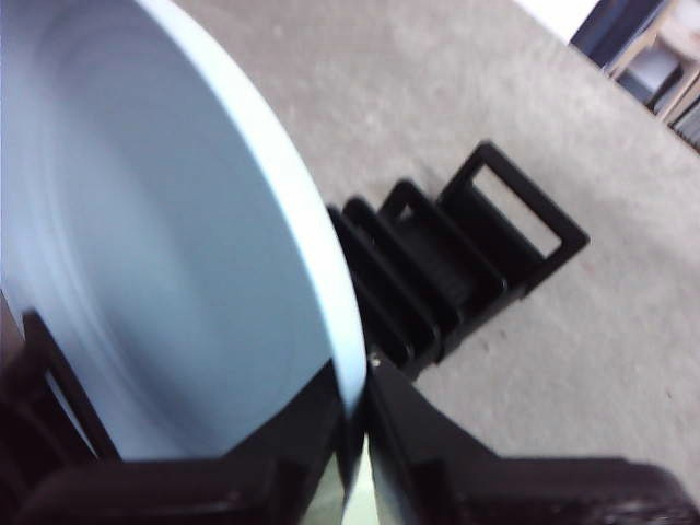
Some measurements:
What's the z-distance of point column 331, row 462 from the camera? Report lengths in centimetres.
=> 9.5 centimetres
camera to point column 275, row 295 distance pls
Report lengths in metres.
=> 0.137 metres
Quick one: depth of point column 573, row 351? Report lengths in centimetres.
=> 42.0 centimetres
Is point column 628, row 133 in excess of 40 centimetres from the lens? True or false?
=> True
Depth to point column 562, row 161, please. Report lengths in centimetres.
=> 61.2 centimetres
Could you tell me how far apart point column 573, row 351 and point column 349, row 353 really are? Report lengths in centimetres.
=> 37.0 centimetres
